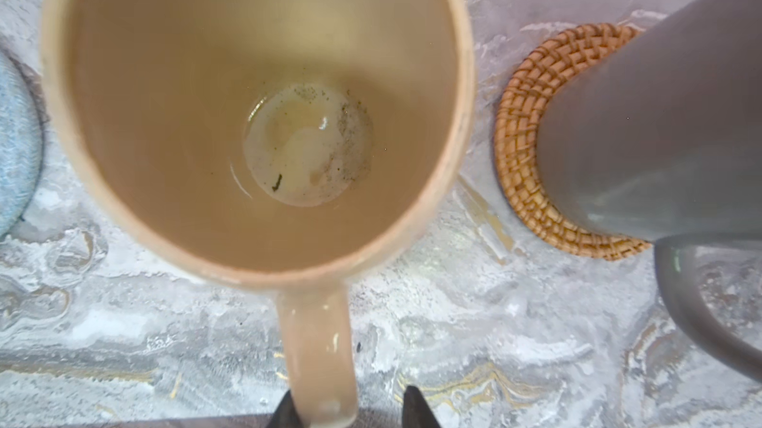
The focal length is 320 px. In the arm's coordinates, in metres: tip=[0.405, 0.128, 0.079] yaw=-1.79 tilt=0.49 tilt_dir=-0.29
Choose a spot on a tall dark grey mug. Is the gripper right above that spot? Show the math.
Tall dark grey mug: at (673, 136)
Where the gripper would land: (347, 406)
Error right in the picture ~ 0.094 m
Error up in the picture ~ 0.074 m
Picture right, in the arm's axes = (cos(yaw), sin(yaw)) = (cos(-1.79), sin(-1.79)) = (-0.217, -0.976)
Picture up, in the arm's axes = (-sin(yaw), cos(yaw)) = (0.976, -0.217)
Move = error right * picture right + error up * picture up = 0.094 * (-0.217, -0.976) + 0.074 * (0.976, -0.217) = (0.052, -0.108) m
Target = tip + move = (0.405, 0.128) + (0.052, -0.108) = (0.457, 0.020) m
Length of the move = sqrt(0.052**2 + (-0.108)**2) = 0.120 m
Lined up (within 0.02 m)? 0.120 >= 0.02, so no
